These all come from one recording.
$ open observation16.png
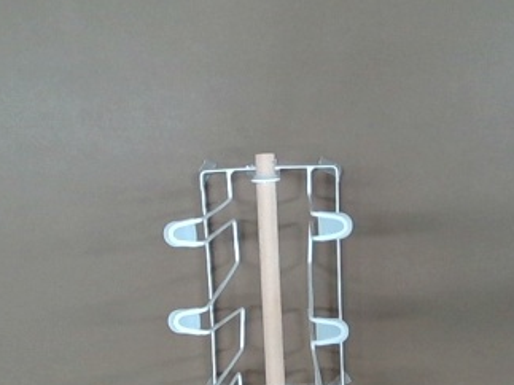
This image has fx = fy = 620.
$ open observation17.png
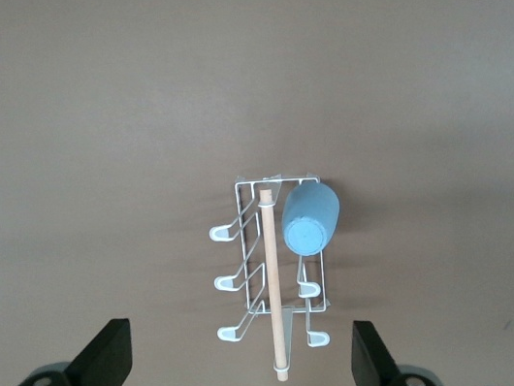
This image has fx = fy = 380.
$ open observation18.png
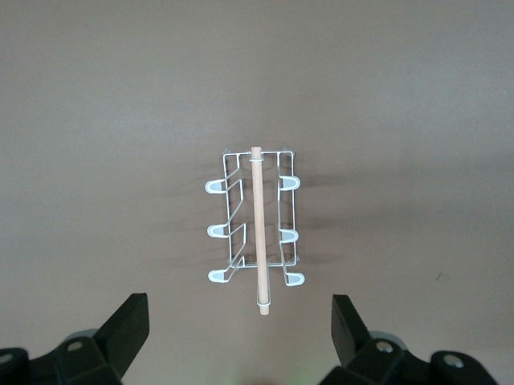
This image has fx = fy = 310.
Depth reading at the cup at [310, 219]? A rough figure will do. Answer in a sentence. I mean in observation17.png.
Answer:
The depth at the cup at [310, 219] is 0.45 metres.
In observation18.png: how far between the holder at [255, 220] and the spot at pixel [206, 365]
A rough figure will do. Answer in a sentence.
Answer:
The straight-line distance between the holder at [255, 220] and the spot at pixel [206, 365] is 0.43 metres.
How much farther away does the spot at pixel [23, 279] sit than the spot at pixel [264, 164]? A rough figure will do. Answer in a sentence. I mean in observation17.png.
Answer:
The spot at pixel [23, 279] is more remote from the camera than the spot at pixel [264, 164] by 0.09 metres.
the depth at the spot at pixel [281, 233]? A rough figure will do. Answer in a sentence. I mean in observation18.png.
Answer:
The spot at pixel [281, 233] has a depth from the camera of 0.46 metres.
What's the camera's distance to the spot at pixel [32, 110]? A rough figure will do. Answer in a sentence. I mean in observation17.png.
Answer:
The estimated depth of the spot at pixel [32, 110] from the camera is 0.64 metres.
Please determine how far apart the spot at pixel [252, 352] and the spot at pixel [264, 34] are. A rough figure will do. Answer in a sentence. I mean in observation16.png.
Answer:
The spot at pixel [252, 352] and the spot at pixel [264, 34] are 0.31 metres apart.
